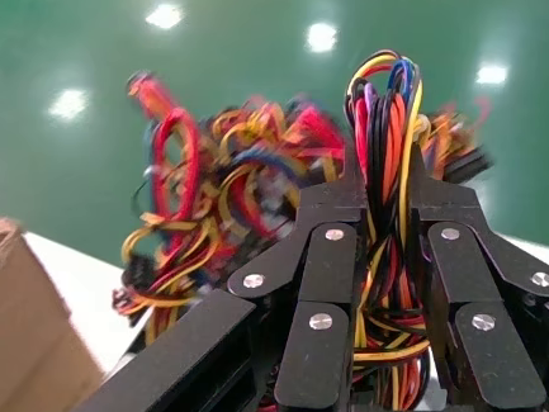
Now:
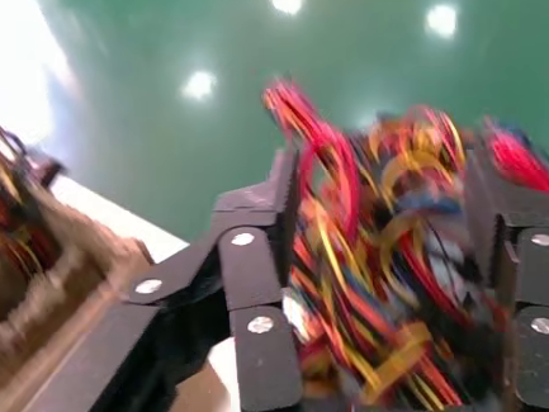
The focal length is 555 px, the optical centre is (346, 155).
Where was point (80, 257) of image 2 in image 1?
out of view
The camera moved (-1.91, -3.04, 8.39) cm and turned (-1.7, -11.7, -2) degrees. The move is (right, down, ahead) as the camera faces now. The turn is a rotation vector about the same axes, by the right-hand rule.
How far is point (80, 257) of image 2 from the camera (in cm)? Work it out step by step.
Same point in image 1: out of view, so can't triangulate
Depth ≈ 48.8 cm
